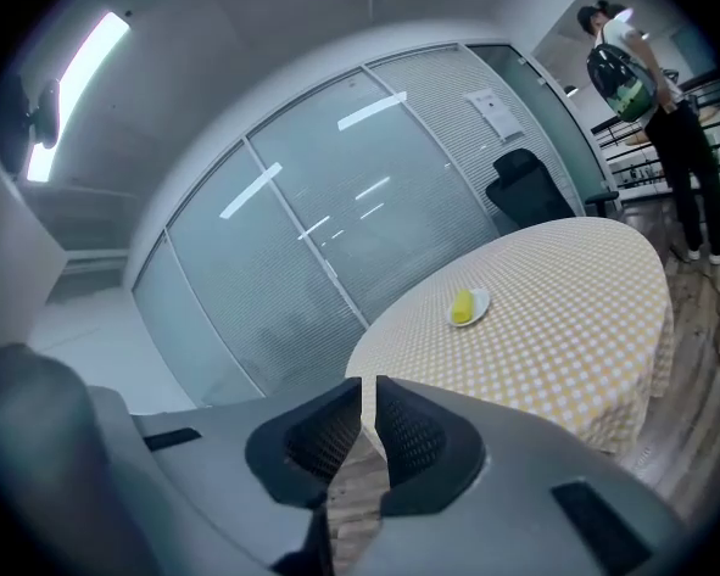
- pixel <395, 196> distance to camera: 106.3 cm
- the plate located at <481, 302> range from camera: 43.2 cm
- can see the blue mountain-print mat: false
